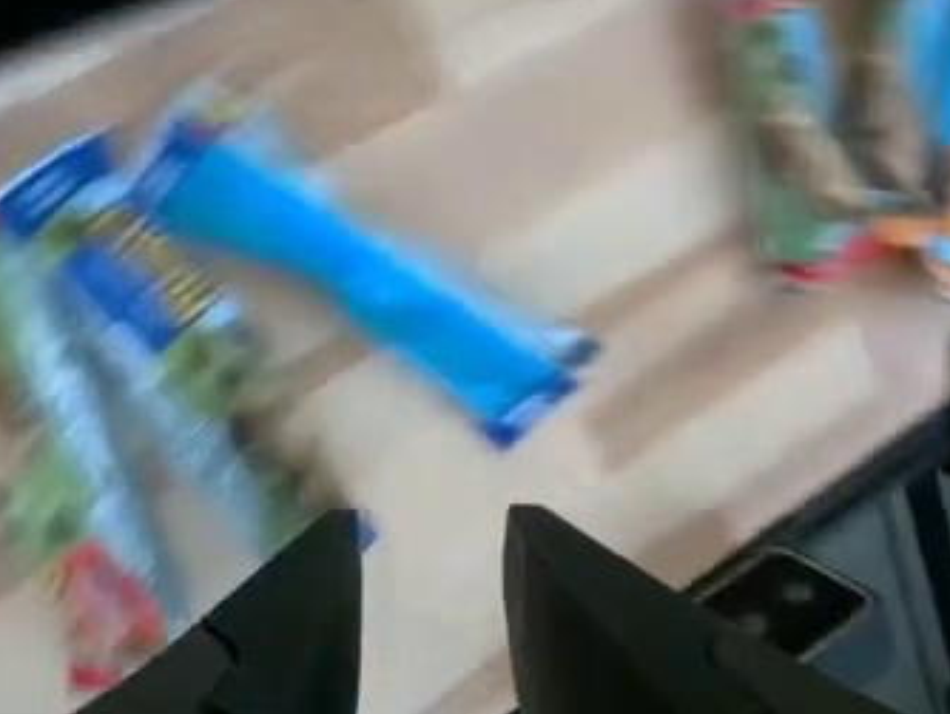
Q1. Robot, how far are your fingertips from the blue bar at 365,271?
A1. around 0.148m

